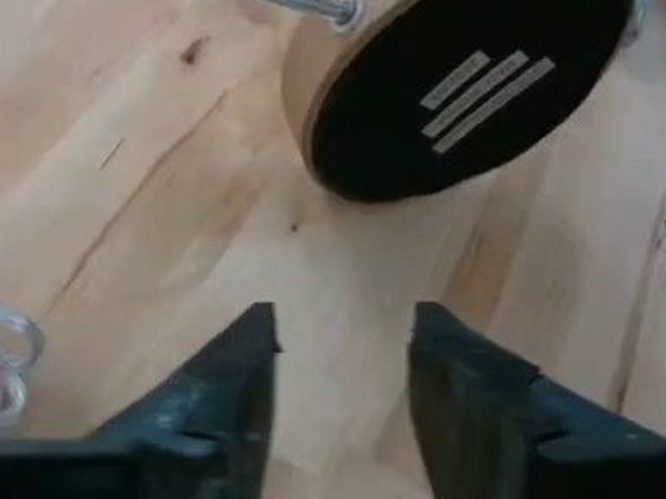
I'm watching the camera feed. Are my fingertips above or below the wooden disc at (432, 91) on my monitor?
Below
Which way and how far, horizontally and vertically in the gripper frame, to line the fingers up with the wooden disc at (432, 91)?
4.4 centimeters to the right / 3.2 centimeters up
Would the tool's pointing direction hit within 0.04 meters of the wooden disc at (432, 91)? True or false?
False
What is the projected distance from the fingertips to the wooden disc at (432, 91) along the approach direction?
13.1 centimeters
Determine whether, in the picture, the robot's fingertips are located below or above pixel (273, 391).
Above
